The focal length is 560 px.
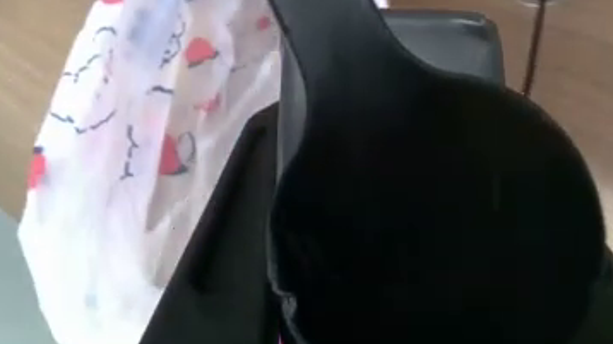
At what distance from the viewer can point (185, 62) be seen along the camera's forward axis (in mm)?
475

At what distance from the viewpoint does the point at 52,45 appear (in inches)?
23.19

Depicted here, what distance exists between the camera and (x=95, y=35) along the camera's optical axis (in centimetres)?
37.5

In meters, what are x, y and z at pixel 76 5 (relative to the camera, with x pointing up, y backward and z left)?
(0.177, -0.595, 0.244)

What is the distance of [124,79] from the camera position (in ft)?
1.324

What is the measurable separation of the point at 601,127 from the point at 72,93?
35.3cm

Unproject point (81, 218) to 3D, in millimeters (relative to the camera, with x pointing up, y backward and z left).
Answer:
(-32, -390, 154)

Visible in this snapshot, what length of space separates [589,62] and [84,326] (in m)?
0.382

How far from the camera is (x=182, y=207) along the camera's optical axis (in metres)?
0.461

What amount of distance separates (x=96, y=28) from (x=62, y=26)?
0.831ft

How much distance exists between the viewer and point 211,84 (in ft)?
1.587

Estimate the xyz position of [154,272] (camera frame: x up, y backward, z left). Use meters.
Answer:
(-0.079, -0.446, 0.118)

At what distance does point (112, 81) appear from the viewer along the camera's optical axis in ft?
1.286

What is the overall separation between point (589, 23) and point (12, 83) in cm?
55.0

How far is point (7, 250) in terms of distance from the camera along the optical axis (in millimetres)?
1444

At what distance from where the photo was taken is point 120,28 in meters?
0.382

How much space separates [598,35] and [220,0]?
0.287 metres
